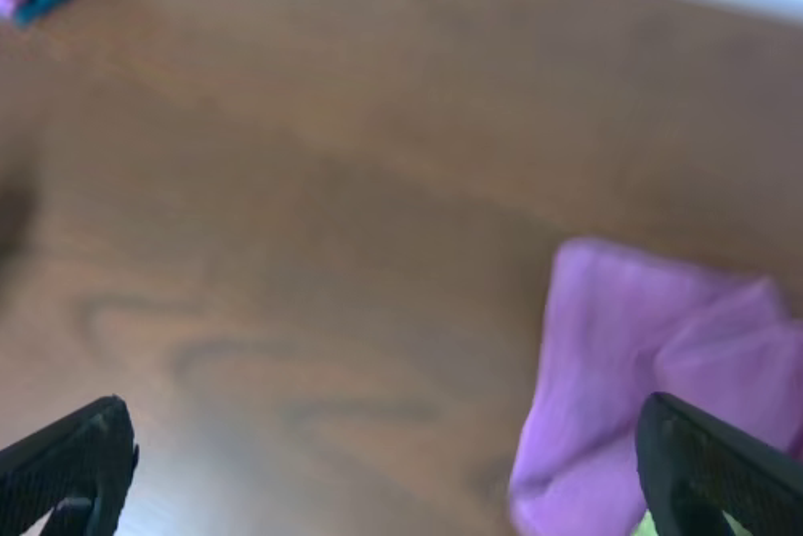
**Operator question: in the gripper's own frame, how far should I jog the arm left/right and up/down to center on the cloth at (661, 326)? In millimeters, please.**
Go 210 mm to the right and 144 mm down.

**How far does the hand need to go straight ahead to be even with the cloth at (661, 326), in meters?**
About 0.255 m.

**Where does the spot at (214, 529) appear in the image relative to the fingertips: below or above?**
In the image, the spot at (214, 529) is below the fingertips.

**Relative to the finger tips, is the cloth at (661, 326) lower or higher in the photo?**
The cloth at (661, 326) is higher in the photo.

